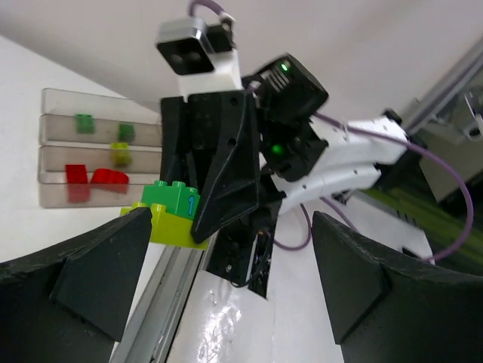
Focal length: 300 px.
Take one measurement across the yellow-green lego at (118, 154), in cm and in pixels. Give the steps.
Real size ≈ 3.2 cm
Endpoints: (111, 154), (130, 154)
Size in pixels = 130 - 111 = 19 px
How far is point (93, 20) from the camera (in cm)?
66.0
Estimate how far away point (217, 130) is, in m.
0.26
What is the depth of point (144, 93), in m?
0.76
